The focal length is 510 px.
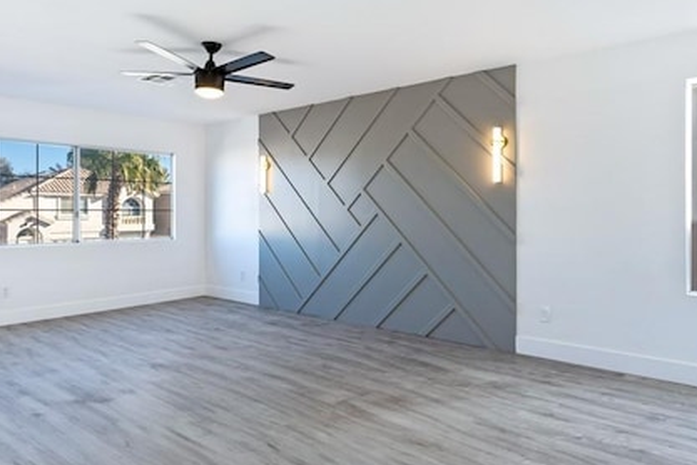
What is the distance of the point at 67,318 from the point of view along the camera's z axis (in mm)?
6159

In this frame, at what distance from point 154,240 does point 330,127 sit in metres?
3.06

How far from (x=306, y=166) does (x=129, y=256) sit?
2.76m

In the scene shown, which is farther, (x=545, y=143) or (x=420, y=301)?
(x=420, y=301)

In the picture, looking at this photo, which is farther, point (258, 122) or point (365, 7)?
point (258, 122)

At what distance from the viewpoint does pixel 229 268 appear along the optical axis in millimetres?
7456

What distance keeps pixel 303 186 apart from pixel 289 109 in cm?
103

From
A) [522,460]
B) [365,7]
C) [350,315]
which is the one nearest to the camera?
[522,460]

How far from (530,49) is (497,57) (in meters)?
0.31

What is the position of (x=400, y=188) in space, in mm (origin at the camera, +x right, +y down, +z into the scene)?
(554, -476, 5459)

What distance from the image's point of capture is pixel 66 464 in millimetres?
2627

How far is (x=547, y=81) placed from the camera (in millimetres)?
4452

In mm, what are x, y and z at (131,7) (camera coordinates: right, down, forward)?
(-1399, -1452, 3275)

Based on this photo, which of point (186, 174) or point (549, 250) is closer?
point (549, 250)

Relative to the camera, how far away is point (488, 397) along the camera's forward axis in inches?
141

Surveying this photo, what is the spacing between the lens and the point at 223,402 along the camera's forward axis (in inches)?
137

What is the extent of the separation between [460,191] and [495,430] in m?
2.53

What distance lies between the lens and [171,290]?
739cm

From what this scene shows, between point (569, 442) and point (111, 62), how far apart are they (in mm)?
4503

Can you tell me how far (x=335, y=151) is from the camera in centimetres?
606

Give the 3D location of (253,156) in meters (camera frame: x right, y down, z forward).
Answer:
(-1.32, -1.06, 7.10)

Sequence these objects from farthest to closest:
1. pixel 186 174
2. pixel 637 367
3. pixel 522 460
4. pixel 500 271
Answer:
pixel 186 174
pixel 500 271
pixel 637 367
pixel 522 460

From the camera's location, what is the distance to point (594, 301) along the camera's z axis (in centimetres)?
425
